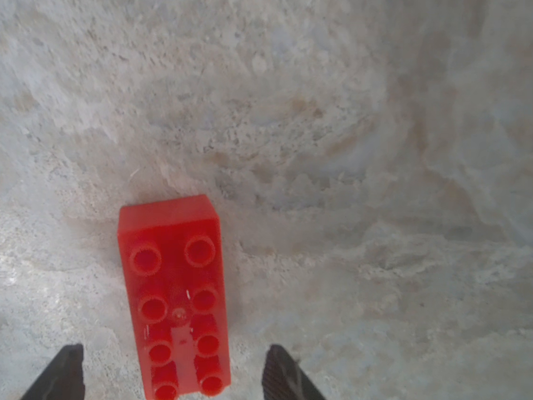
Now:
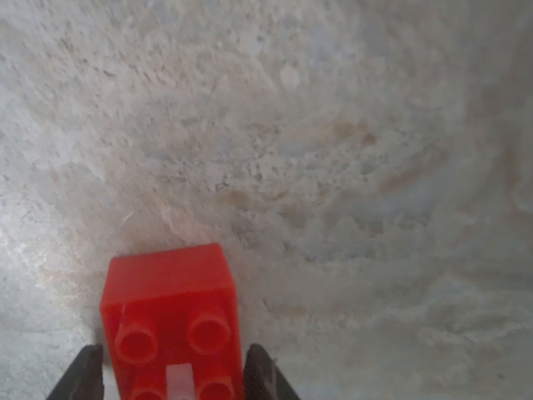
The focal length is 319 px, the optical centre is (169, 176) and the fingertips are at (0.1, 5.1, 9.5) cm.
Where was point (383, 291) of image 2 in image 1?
[331, 234]
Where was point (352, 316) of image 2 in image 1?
[308, 256]
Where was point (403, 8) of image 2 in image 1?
[340, 16]
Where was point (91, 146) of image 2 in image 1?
[107, 114]
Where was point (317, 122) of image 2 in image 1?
[279, 99]
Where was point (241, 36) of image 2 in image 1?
[223, 33]
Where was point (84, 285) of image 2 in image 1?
[98, 229]
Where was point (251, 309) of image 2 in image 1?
[231, 250]
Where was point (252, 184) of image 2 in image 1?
[231, 147]
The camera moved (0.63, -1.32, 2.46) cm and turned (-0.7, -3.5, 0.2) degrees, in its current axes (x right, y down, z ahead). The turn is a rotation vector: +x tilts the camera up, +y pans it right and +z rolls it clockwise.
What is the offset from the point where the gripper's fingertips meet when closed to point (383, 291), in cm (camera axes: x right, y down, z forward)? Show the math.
Same point in image 1: (331, 234)
Lens distortion: small
Corrected for the turn = (331, 234) rotated by (0.7, 3.5, -0.2) degrees = (356, 231)
Disparity in y = 231 - 291 = -60 px
Pixels from centre = 231 - 176 = 55 px
Depth = (focal length × move down - pixels from centre × move ahead) / disparity = (319 × (-1.32) - 55 × 2.46) / (-60) = (-421.08 - 135.3) / (-60) = -556.38 / (-60) = 9.3 cm
Right of the camera ≈ 6.2 cm
Down from the camera ≈ 3.1 cm
From the fingertips = (right, down, depth) - fingertips = (6.2, 3.1, 9.3) - (0.1, 5.1, 9.5) = (6.1, -2.0, -0.2) cm
Between the fingers? no
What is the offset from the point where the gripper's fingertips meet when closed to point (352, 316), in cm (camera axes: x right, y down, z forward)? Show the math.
Same point in image 1: (308, 256)
Lens distortion: small
Corrected for the turn = (308, 256) rotated by (0.7, 3.5, -0.2) degrees = (332, 254)
Disparity in y = 254 - 316 = -62 px
Pixels from centre = 254 - 176 = 78 px
Depth = (focal length × move down - pixels from centre × move ahead) / disparity = (319 × (-1.32) - 78 × 2.46) / (-62) = (-421.08 - 191.88) / (-62) = -612.96 / (-62) = 9.9 cm
Right of the camera ≈ 5.7 cm
Down from the camera ≈ 4.0 cm
From the fingertips = (right, down, depth) - fingertips = (5.7, 4.0, 9.9) - (0.1, 5.1, 9.5) = (5.6, -1.1, 0.4) cm
Between the fingers? no
